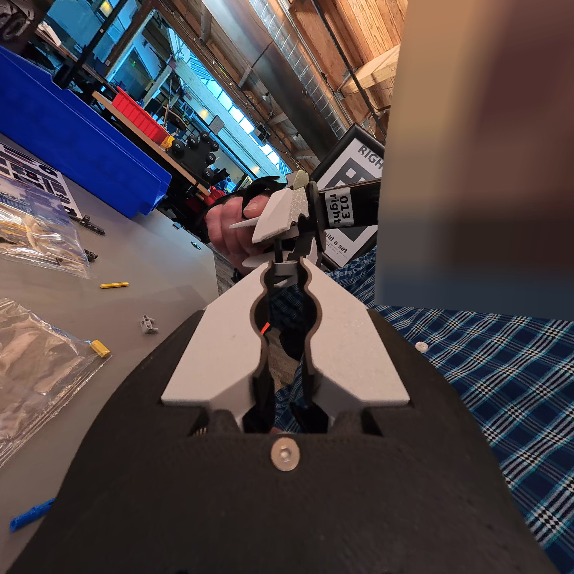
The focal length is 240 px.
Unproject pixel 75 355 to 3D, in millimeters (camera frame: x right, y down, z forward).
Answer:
(-173, 56, 197)

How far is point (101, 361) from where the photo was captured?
0.690 ft

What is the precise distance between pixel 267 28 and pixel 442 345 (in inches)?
167.98

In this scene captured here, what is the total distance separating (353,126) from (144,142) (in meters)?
1.470

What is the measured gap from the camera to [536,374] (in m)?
0.165

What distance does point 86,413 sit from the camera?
172 millimetres

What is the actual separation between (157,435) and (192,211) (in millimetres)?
2243

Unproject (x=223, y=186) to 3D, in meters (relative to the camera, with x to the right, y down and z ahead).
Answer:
(-1.223, -1.927, 4.613)

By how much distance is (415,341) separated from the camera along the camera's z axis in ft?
0.797

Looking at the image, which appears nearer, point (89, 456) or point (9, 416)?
point (89, 456)

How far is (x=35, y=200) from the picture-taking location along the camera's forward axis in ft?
1.003

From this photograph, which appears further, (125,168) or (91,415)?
(125,168)

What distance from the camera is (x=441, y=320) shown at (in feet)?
0.775

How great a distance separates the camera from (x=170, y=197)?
195.5cm

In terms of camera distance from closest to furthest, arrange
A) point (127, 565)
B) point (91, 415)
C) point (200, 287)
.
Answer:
point (127, 565)
point (91, 415)
point (200, 287)

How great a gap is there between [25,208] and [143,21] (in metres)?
7.435

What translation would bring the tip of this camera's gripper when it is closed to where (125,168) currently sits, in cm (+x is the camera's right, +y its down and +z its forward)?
(-29.7, -20.2, 29.2)

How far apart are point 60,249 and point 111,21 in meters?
3.705

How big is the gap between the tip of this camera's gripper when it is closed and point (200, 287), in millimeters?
379

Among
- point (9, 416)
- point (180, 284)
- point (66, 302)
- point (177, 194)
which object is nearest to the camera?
point (9, 416)

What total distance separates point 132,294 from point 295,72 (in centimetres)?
415.5

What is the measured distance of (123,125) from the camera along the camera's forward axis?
4.789 ft

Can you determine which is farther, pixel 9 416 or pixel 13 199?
pixel 13 199

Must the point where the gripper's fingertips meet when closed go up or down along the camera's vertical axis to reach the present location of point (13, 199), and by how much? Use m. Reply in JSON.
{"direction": "up", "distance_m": 0.086}

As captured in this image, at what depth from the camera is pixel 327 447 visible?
0.050m

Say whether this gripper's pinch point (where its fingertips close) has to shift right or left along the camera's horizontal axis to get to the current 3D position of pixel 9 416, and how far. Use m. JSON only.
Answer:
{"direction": "left", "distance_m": 0.163}

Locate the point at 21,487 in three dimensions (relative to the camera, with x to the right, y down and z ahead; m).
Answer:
(-0.137, 0.104, 0.125)
